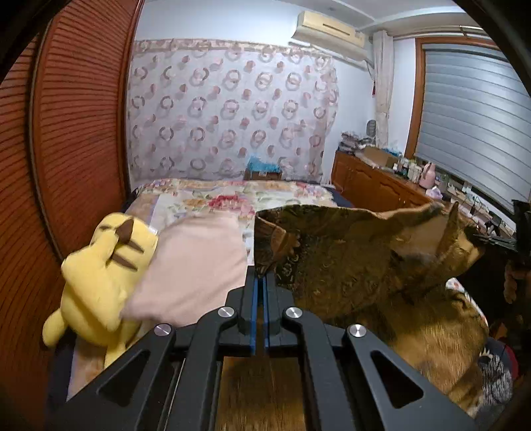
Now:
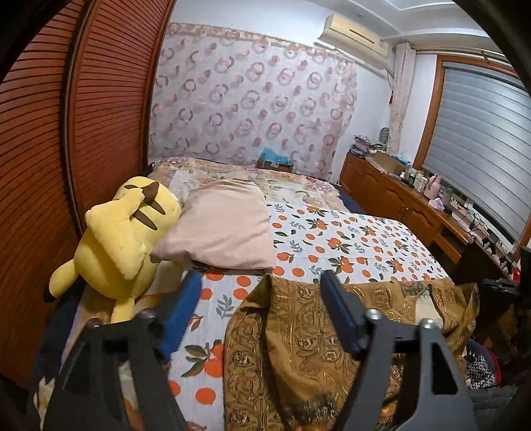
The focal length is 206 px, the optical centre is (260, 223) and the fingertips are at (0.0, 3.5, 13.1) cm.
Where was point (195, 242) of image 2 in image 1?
[160, 303]
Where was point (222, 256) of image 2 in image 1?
[192, 314]
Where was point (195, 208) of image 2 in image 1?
[161, 258]
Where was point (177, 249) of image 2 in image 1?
[142, 312]
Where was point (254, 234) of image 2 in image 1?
[227, 282]
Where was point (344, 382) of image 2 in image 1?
out of view
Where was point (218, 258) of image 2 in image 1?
[187, 317]
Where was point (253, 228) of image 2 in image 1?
[225, 275]
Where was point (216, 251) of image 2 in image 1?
[184, 310]
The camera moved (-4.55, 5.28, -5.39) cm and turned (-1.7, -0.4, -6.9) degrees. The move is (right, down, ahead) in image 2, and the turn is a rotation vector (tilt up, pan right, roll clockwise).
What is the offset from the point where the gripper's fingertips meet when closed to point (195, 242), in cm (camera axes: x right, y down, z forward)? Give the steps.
In image 1: (160, 303)
Lens distortion: too large to triangulate
Estimated depth ~ 28.8 cm
Right of the camera ~ -9.4 cm
Down from the camera ~ 2.8 cm
Offset = (right, down, depth) - fingertips = (-9.4, 2.8, 28.8) - (0.0, 3.5, 13.1) = (-9.4, -0.7, 15.7) cm
Between the fingers? no
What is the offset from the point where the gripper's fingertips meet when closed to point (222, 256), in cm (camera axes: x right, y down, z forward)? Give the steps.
In image 1: (192, 314)
Lens distortion: too large to triangulate
Estimated depth ~ 29.0 cm
Right of the camera = (x - centre x) * depth / focal length = (222 - 260) * 29.0 / 206 = -5.3 cm
Down from the camera = (y - centre y) * depth / focal length = (256 - 223) * 29.0 / 206 = 4.6 cm
Offset = (right, down, depth) - fingertips = (-5.3, 4.6, 29.0) - (0.0, 3.5, 13.1) = (-5.3, 1.1, 15.9) cm
Between the fingers? no
